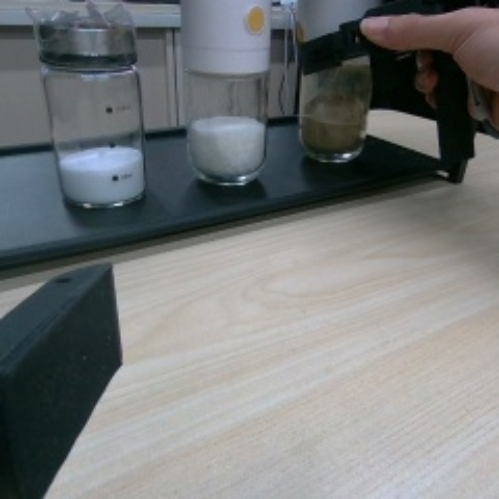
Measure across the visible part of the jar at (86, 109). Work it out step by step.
Physical span ≈ 5.3 cm
Endpoints: (49, 115), (139, 102)
Span in the image = sqrt((139 - 49)^2 + (115 - 102)^2) = 91 px
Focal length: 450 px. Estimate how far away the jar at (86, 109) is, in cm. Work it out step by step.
Depth = focal length * physical span / span in the image = 450 * 5.3 / 91 = 26.2 cm
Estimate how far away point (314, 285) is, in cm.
24.2
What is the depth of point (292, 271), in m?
0.254
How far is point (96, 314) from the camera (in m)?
0.087
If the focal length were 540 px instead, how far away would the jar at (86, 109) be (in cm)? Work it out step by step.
Depth = focal length * physical span / span in the image = 540 * 5.3 / 91 = 31.5 cm
